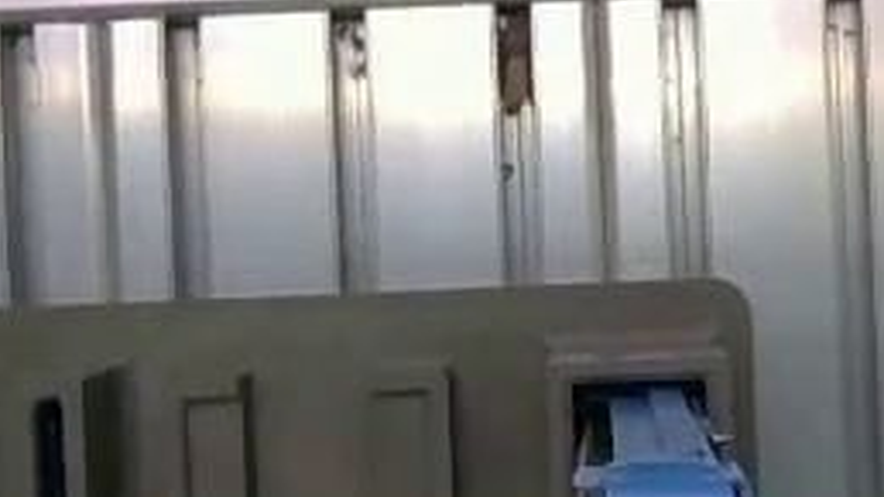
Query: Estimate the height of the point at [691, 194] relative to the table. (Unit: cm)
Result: 0.0 centimeters
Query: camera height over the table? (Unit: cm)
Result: 32.9 centimeters
